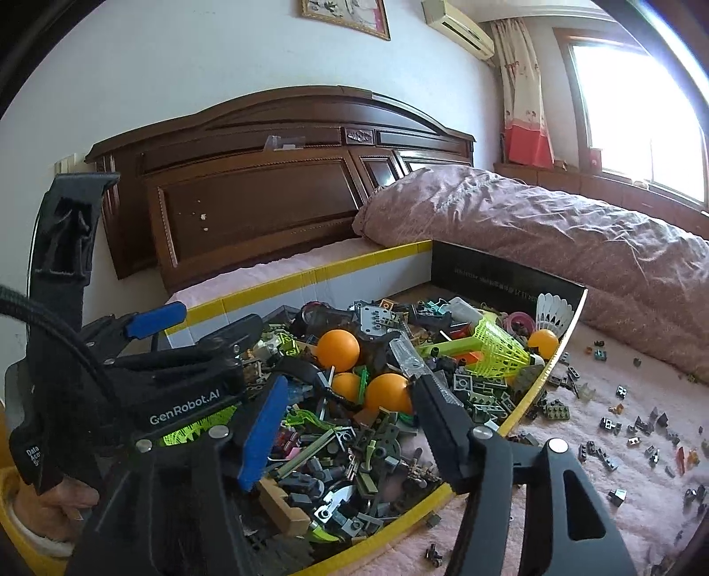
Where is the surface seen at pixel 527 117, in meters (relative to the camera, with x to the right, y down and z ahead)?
(1.504, -1.595, 1.505)

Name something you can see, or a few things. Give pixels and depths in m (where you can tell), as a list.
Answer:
- pink bed (580,528)
- dark headboard (266,186): 0.773 m

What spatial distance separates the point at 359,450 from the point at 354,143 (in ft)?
3.905

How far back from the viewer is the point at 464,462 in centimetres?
6.6

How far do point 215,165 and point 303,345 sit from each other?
2.384ft

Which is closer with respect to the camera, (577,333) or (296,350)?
(296,350)

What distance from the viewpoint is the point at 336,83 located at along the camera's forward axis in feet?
2.945

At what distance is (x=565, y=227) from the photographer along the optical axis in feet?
1.386

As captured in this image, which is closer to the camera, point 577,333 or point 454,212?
point 577,333

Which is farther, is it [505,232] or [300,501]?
[505,232]

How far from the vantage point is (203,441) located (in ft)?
0.223

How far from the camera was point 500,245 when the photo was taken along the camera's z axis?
19.73 inches

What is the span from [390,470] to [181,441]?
148 mm

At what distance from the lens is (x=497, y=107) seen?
5.578 feet

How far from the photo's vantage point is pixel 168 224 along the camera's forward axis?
60.8 centimetres

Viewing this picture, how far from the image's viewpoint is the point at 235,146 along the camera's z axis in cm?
74.7

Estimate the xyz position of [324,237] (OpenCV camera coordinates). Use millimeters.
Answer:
(-83, -226, 869)

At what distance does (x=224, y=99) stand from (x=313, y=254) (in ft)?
2.217
